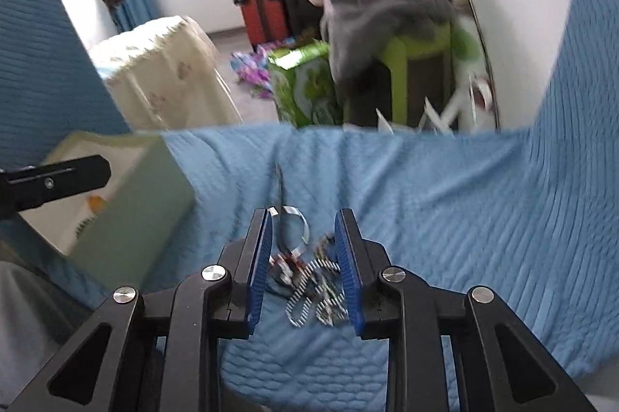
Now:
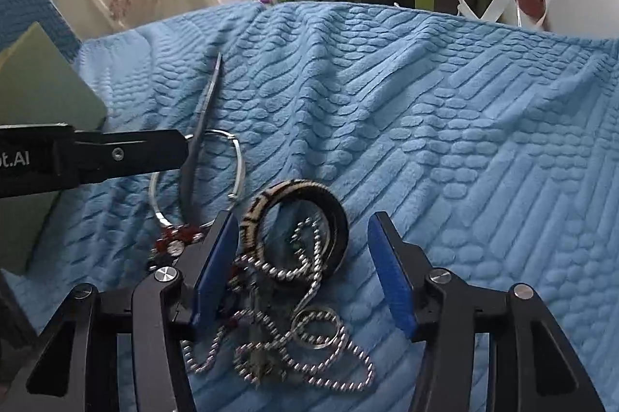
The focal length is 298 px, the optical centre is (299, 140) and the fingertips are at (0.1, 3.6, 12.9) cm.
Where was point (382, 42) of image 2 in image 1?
[372, 158]
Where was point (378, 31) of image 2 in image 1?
[370, 151]
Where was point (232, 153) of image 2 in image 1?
[301, 222]
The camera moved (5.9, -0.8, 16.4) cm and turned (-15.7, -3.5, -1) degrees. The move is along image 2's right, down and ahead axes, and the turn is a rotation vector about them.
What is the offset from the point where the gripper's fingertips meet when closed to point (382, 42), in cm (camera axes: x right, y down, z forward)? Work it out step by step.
In image 1: (372, 158)
Lens distortion: too large to triangulate
Depth by eye ≈ 20.2 cm
Right of the camera ≈ 6.0 cm
Down from the camera ≈ -7.2 cm
Offset = (right, down, depth) − fingertips = (6.0, -7.2, 20.2) − (0.1, 3.6, 12.9) = (5.9, -10.8, 7.3) cm
Between the fingers? no
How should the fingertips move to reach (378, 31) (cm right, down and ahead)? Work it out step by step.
In image 1: (370, 151)
Lens distortion: too large to triangulate
Depth by eye ≈ 21.2 cm
Right of the camera ≈ 6.1 cm
Down from the camera ≈ -8.4 cm
Offset = (right, down, depth) − fingertips = (6.1, -8.4, 21.2) − (0.1, 3.6, 12.9) = (6.0, -12.0, 8.3) cm
Between the fingers? no
